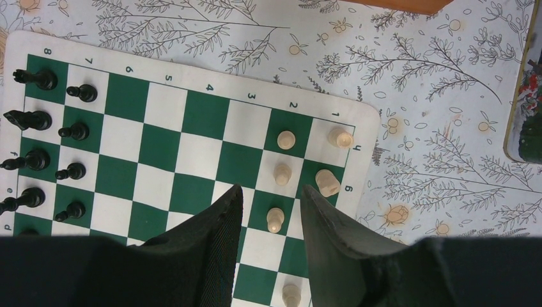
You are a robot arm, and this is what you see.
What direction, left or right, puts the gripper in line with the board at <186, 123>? left
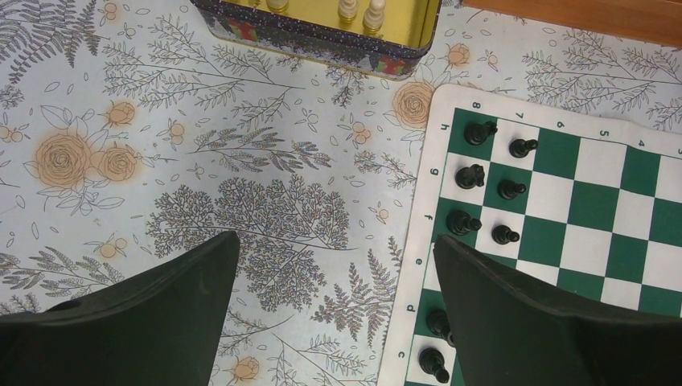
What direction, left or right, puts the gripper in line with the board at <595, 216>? right
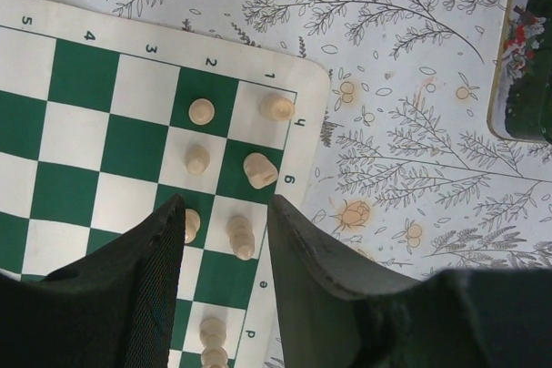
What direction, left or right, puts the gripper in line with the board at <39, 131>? left
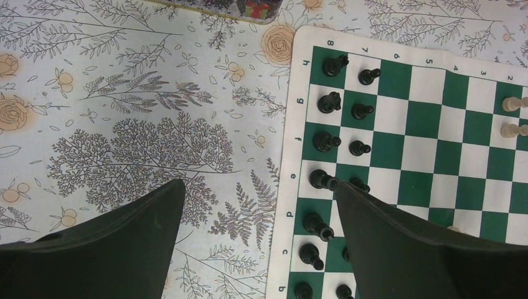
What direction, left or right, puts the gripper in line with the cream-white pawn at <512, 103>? right
